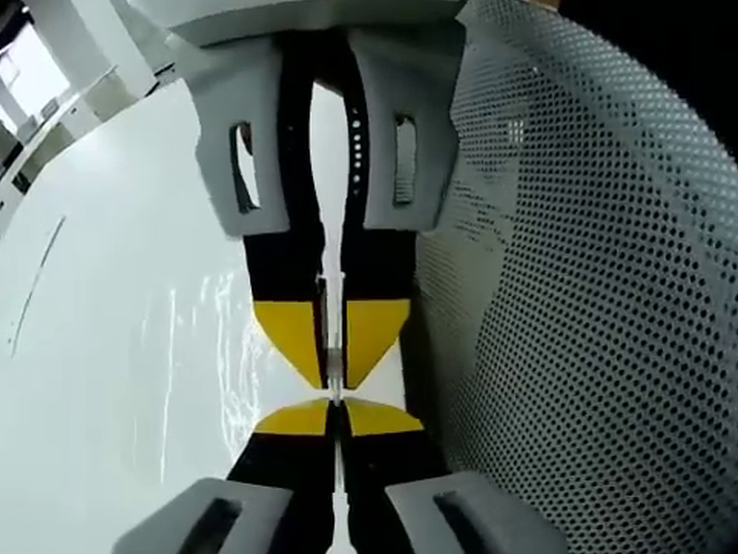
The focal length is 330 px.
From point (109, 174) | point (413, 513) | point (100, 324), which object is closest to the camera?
point (413, 513)

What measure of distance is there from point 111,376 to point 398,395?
25.6 cm

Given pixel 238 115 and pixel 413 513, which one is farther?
pixel 238 115

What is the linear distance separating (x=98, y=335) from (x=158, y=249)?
11.7 cm

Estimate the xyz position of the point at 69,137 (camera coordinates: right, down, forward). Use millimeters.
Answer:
(-2524, -1145, 1676)

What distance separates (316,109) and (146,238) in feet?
0.850

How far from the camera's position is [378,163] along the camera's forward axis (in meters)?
0.088

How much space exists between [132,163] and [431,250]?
0.519 meters

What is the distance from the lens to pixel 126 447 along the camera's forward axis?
0.602 feet

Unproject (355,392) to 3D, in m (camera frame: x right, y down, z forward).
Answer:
(-0.007, 0.071, 0.191)

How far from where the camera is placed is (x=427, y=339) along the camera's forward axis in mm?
197

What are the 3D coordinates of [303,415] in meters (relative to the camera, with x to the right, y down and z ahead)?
(-0.019, 0.042, 0.091)

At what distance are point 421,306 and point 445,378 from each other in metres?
0.050

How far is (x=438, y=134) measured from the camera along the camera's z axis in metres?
0.083

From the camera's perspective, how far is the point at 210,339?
0.225m

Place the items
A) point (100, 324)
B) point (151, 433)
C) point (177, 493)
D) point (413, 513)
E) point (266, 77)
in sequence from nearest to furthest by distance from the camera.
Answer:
point (413, 513), point (266, 77), point (177, 493), point (151, 433), point (100, 324)

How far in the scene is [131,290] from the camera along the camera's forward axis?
268mm

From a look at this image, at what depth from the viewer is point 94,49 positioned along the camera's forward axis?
202.0cm

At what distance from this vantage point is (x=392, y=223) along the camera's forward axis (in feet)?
0.318

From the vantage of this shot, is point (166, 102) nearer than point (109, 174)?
No

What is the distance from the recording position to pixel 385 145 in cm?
8.4

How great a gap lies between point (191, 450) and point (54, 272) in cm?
40.7

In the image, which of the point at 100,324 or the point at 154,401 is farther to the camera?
the point at 100,324
